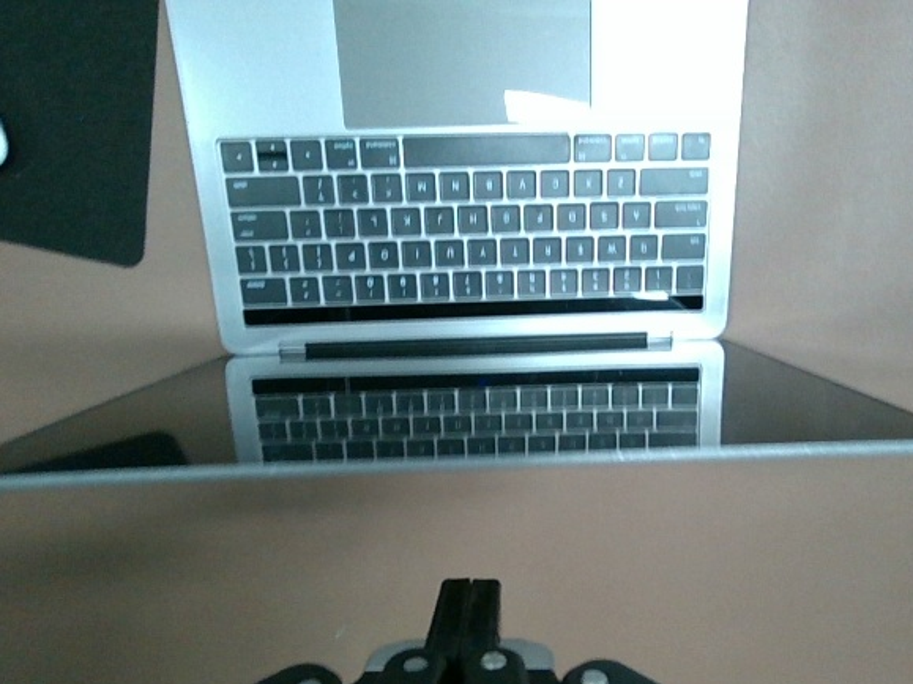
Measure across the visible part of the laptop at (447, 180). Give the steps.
Actual size ≈ 30.3 cm
Edges: (196, 180), (735, 180)
Size in the image = 735 - 196 = 539 px
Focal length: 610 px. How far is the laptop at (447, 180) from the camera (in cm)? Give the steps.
Distance from the camera = focal length * actual size / size in the image = 610 * 30.3 / 539 = 34.3 cm
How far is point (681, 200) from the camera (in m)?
0.351
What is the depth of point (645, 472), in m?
0.401
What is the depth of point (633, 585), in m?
0.423
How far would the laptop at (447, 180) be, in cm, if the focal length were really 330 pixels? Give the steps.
Distance from the camera = focal length * actual size / size in the image = 330 * 30.3 / 539 = 18.6 cm
